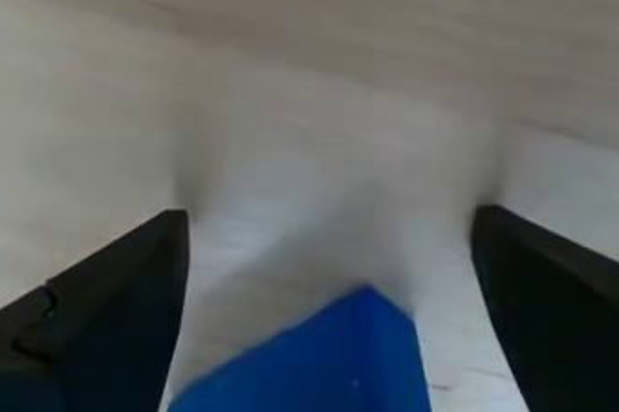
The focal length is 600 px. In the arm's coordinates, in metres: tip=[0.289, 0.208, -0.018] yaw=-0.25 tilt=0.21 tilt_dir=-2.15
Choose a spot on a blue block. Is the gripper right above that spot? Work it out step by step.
Blue block: pixel (297, 392)
Going straight down, the gripper lands at: (340, 234)
Offset right in the picture ≈ -0.006 m
Offset up in the picture ≈ -0.019 m
Picture right, in the arm's axes = (cos(yaw), sin(yaw)) = (cos(-0.25), sin(-0.25)) = (0.969, -0.247)
Picture up, in the arm's axes = (-sin(yaw), cos(yaw)) = (0.247, 0.969)
Move = offset right × picture right + offset up × picture up = -0.006 × (0.969, -0.247) + (-0.019) × (0.247, 0.969) = (-0.011, -0.017) m
New position = tip + move = (0.289, 0.208) + (-0.011, -0.017) = (0.278, 0.191) m
Length of the move = √((-0.011)² + (-0.017)²) = 0.02025 m
Lined up (within 0.02 m)? 0.02025 ≥ 0.02, so no
